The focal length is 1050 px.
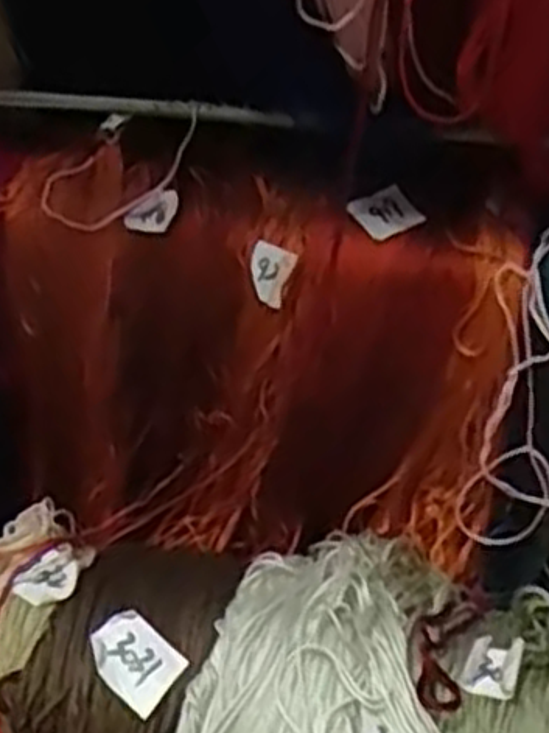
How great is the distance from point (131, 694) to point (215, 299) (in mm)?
175

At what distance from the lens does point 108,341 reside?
0.44m

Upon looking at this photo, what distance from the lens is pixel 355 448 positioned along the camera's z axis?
1.436ft

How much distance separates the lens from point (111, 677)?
0.991 feet

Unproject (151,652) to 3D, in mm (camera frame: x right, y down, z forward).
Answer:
(-36, 84, 306)

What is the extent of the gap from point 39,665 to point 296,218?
0.641 ft

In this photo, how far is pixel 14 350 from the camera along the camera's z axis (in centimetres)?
46.8

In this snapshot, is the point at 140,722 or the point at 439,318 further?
the point at 439,318

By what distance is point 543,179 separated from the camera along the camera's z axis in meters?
0.39

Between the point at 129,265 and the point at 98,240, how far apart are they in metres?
0.02

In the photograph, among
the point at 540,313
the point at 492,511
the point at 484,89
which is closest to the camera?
the point at 484,89

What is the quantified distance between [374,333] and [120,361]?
0.356 feet

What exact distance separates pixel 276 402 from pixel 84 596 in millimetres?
135

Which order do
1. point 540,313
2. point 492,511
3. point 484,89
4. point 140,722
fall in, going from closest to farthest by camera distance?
1. point 140,722
2. point 484,89
3. point 540,313
4. point 492,511

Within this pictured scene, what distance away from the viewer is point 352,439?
436mm

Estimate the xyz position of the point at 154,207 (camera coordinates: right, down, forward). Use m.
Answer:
(-0.047, -0.063, 0.415)

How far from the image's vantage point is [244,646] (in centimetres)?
30.2

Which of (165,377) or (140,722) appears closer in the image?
(140,722)

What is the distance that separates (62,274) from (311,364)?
0.11 metres

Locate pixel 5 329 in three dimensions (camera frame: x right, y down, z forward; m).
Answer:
(-0.120, -0.017, 0.467)

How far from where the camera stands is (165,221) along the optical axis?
41.8 cm

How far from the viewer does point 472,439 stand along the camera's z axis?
1.371 feet
